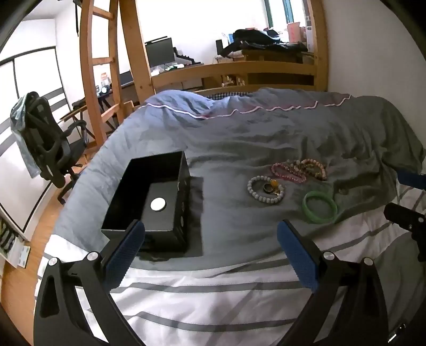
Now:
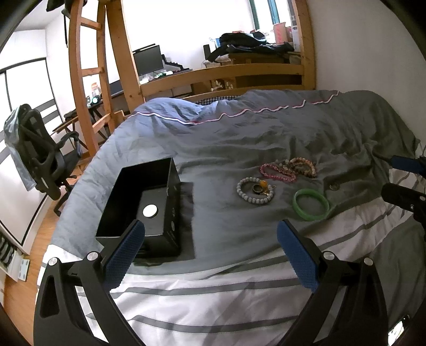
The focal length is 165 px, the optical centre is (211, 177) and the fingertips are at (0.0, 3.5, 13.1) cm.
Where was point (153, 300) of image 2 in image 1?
[158, 296]
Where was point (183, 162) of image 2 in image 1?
[193, 156]
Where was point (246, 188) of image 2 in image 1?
[257, 187]
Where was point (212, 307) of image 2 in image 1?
[219, 306]
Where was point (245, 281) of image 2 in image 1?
[253, 282]
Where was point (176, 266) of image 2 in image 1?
[183, 262]
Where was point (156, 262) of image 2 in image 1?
[162, 257]
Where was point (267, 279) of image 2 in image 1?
[275, 280]
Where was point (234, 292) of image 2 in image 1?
[242, 292]
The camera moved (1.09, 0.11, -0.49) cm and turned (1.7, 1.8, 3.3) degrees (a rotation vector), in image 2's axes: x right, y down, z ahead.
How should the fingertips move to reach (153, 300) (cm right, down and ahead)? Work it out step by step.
Same point in image 1: (158, 296)
Lens distortion: too large to triangulate
Depth: about 15.2 cm
Right of the camera: about -7.2 cm
Down from the camera: about 15.2 cm
Offset = (right, down, depth) - fingertips = (-7.2, 15.2, 15.2) - (0.0, 3.5, 13.1) = (-7.2, 11.7, 2.1) cm
If I closed now, would that point be between the fingertips? no
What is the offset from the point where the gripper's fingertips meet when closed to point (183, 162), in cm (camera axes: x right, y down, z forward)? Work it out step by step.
Same point in image 1: (193, 156)
Lens distortion: small
Without the rotation = (193, 156) rotated by (-1.7, -1.8, -3.3) degrees = (187, 162)
Parallax in x = 187 - 183 = 4 px, too small to triangulate
Depth: about 37.4 cm
Right of the camera: about -6.5 cm
Down from the camera: about -3.4 cm
Offset = (right, down, depth) - fingertips = (-6.5, -3.4, 37.4) - (0.0, 3.5, 13.1) = (-6.5, -6.9, 24.3) cm
If I closed now, would that point be between the fingertips? no
